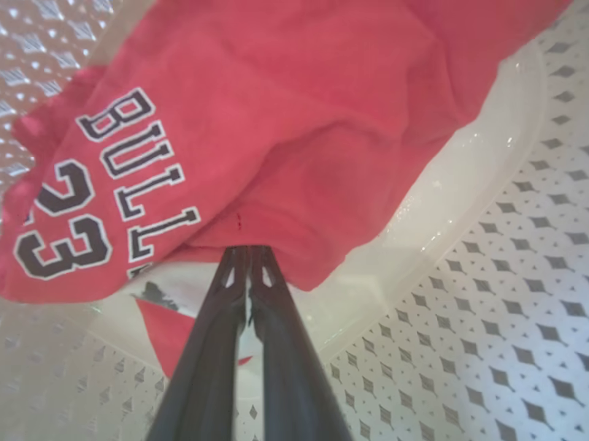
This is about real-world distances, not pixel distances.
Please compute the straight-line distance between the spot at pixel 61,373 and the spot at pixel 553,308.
The spot at pixel 553,308 lies at a distance from the spot at pixel 61,373 of about 229 millimetres.

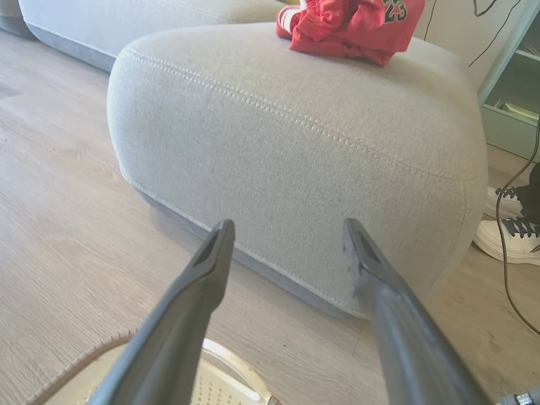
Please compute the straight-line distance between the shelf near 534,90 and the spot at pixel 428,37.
The spot at pixel 428,37 lies at a distance from the shelf near 534,90 of about 575 millimetres.

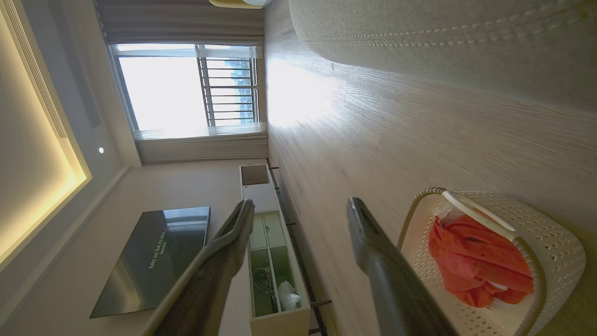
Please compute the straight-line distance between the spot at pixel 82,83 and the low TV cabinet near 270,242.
The low TV cabinet near 270,242 lies at a distance from the spot at pixel 82,83 of about 3134 millimetres.

